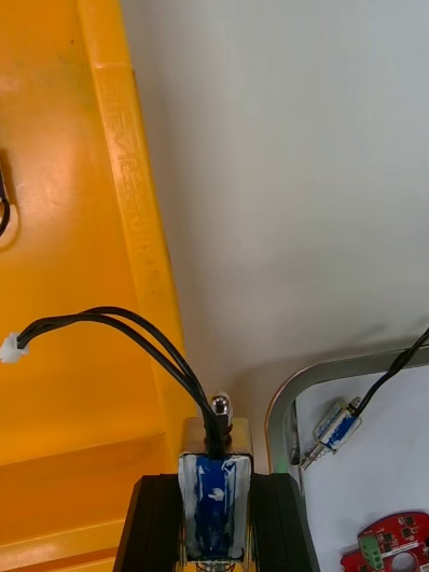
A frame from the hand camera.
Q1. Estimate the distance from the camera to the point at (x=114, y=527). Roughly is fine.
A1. 204 mm or so.

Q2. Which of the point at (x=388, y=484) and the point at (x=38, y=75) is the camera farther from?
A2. the point at (x=388, y=484)

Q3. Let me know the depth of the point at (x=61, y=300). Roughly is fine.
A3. Estimated at 247 mm.

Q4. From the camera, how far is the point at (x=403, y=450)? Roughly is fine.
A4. About 287 mm from the camera.

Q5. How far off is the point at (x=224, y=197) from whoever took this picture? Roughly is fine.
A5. I'd say 249 mm.

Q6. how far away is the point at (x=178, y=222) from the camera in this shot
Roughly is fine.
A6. Estimated at 249 mm.

